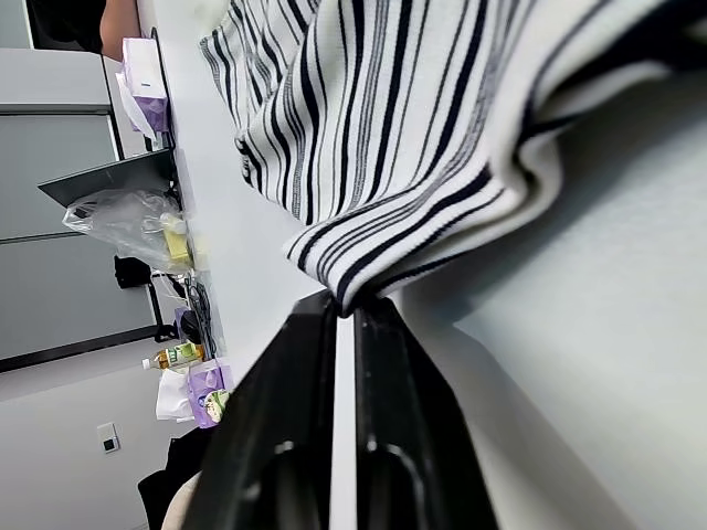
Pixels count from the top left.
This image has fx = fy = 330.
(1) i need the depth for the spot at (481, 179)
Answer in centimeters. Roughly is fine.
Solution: That's 6 cm.
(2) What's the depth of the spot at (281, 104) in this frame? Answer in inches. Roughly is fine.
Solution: Roughly 5 in.
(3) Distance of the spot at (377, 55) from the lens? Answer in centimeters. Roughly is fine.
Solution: Somewhere near 9 cm.
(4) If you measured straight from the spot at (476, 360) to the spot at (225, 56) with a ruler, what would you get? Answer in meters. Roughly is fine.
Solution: They're about 0.23 m apart.
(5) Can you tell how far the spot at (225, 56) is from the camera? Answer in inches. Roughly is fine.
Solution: I'd estimate 8 in.
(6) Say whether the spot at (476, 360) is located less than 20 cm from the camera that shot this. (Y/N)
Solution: Y
